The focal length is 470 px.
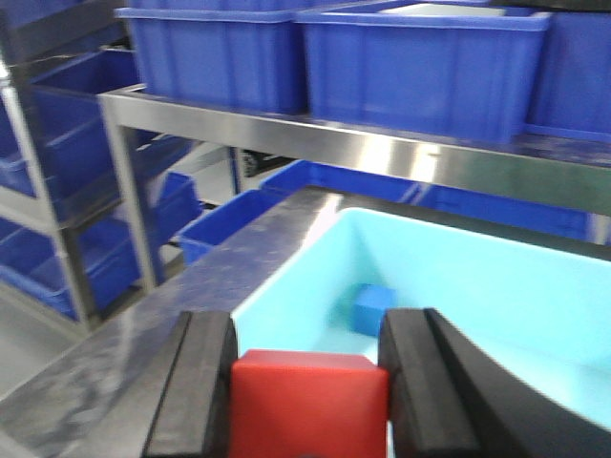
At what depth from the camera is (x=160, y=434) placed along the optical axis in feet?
0.238

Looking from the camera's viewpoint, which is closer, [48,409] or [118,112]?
[48,409]

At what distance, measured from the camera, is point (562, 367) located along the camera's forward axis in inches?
16.01

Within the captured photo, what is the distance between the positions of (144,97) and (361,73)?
1.388 ft

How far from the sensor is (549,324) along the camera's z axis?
40.9 centimetres

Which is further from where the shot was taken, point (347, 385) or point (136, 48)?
point (136, 48)

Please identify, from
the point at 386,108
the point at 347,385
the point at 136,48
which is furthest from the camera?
the point at 136,48

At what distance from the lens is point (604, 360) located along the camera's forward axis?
398 mm

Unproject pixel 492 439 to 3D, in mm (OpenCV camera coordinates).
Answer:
(27, 33, 69)

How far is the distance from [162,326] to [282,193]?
86.8 cm

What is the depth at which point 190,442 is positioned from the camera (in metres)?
0.072

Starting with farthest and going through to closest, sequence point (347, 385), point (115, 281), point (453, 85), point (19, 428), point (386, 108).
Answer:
point (115, 281), point (386, 108), point (453, 85), point (19, 428), point (347, 385)

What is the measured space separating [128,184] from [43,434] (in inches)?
27.36

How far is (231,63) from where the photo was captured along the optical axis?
0.800 metres

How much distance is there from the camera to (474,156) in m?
0.613

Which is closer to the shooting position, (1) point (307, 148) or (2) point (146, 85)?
(1) point (307, 148)

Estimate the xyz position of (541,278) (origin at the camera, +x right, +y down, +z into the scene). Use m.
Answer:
(0.198, 0.054, 0.396)

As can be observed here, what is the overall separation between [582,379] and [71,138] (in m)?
1.208

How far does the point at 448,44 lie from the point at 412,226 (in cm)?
32.5

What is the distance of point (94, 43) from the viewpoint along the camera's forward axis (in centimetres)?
117.5

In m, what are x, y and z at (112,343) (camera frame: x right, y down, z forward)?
(-0.184, 0.125, 0.451)

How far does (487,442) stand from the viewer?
0.070 m

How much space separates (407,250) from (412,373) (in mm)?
371
